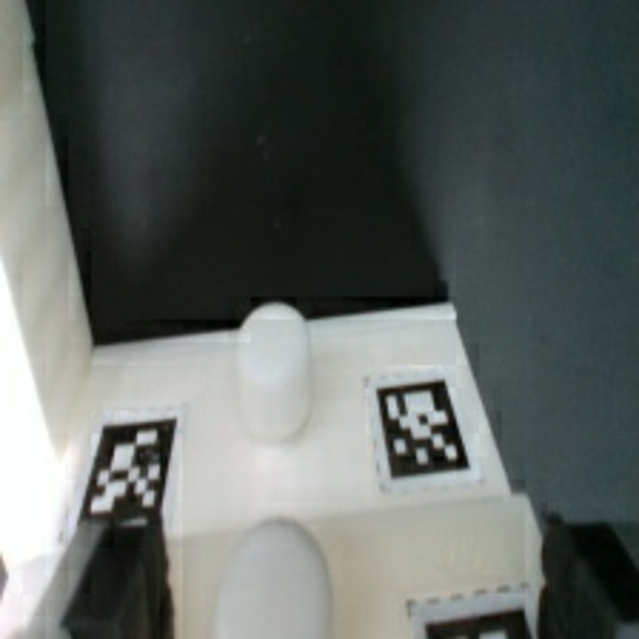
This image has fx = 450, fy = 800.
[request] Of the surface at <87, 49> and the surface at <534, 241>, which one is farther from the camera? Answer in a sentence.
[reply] Comparing the surface at <534, 241> with the surface at <87, 49>, the object at greater depth is the surface at <534, 241>.
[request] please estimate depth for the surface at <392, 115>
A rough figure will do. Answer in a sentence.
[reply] The picture puts the surface at <392, 115> at a depth of 126 millimeters.
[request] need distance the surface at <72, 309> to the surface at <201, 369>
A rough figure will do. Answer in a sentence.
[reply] The surface at <72, 309> and the surface at <201, 369> sit about 37 millimeters from each other.
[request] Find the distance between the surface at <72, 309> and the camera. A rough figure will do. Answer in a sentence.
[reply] From the viewpoint of this photo, the surface at <72, 309> is 128 millimeters away.
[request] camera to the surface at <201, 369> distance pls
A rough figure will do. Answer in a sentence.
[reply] The surface at <201, 369> has a depth from the camera of 131 millimeters.
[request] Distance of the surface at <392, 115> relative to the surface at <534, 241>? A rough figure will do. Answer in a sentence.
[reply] Measured in 3D, the distance from the surface at <534, 241> to the surface at <392, 115> is 53 millimeters.
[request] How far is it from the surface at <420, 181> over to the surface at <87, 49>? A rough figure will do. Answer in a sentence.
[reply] The direct distance between the surface at <420, 181> and the surface at <87, 49> works out to 92 millimeters.
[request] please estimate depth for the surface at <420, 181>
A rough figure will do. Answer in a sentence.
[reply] From the viewpoint of this photo, the surface at <420, 181> is 133 millimeters away.
